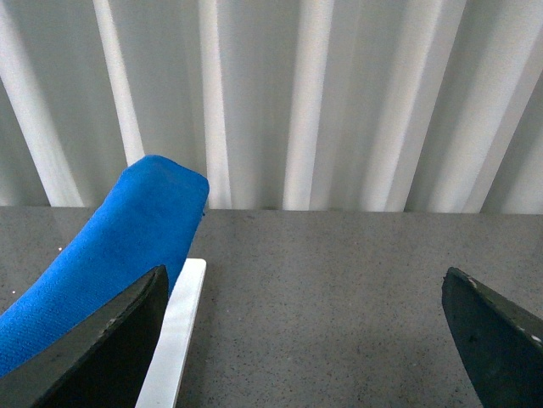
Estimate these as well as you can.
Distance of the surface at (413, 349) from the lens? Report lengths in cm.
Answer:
about 39.7 centimeters
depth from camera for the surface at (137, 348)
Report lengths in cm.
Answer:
about 8.2 centimeters
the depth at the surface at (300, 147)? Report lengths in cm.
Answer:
about 58.8 centimeters
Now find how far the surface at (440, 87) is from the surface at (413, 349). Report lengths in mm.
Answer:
about 426 millimeters
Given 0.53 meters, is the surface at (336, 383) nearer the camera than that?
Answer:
yes
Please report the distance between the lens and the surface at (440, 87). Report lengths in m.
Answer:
about 0.567 meters
